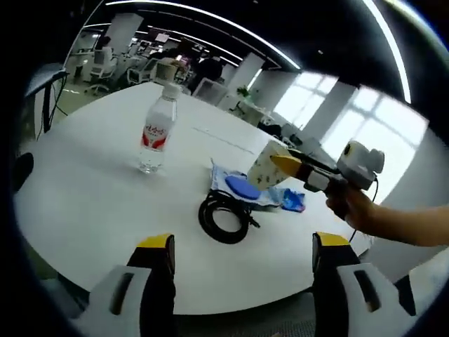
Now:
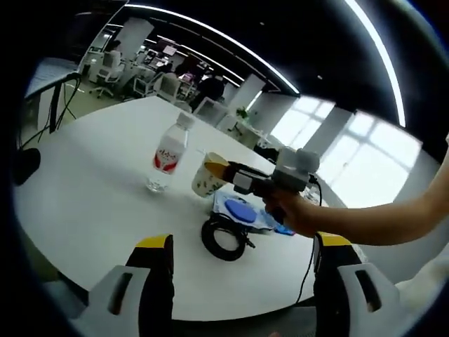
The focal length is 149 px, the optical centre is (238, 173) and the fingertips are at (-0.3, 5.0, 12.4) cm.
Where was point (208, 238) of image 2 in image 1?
[207, 219]
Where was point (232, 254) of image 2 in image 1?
[234, 236]
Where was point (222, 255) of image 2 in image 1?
[222, 237]
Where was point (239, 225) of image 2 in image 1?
[241, 202]
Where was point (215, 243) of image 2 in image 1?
[214, 225]
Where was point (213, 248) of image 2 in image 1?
[212, 231]
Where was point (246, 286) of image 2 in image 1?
[251, 272]
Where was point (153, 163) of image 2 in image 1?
[141, 142]
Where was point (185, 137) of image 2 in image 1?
[173, 109]
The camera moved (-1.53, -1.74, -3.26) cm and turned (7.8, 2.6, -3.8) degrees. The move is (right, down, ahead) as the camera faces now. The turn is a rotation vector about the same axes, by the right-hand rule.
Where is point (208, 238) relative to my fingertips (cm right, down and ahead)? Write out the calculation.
In image 1: (207, 219)
Lens distortion: small
Corrected for the turn = (207, 219) rotated by (-7.8, -2.6, 3.8) degrees = (194, 240)
Shift in x = 194 - 208 = -14 px
Pixels from centre = 194 - 238 = -44 px
Depth = (focal length * move right - pixels from centre * move ahead) / shift = (149 * (-1.53) - (-44) * (-3.26)) / (-14) = (-227.97 - 143.44) / (-14) = -371.41 / (-14) = 26.5 cm
Right of the camera ≈ -5.8 cm
Down from the camera ≈ 12.6 cm
Offset = (right, down, depth) - fingertips = (-5.8, 12.6, 26.5) - (-0.3, 5.0, 12.4) = (-5.5, 7.6, 14.1) cm
Between the fingers? no
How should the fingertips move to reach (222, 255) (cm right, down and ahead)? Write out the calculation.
In image 1: (222, 237)
Lens distortion: too large to triangulate
Estimated depth ≈ 25.9 cm
Right of the camera ≈ -3.3 cm
Down from the camera ≈ 16.1 cm
Offset = (right, down, depth) - fingertips = (-3.3, 16.1, 25.9) - (-0.3, 5.0, 12.4) = (-3.0, 11.1, 13.5) cm
Between the fingers? no
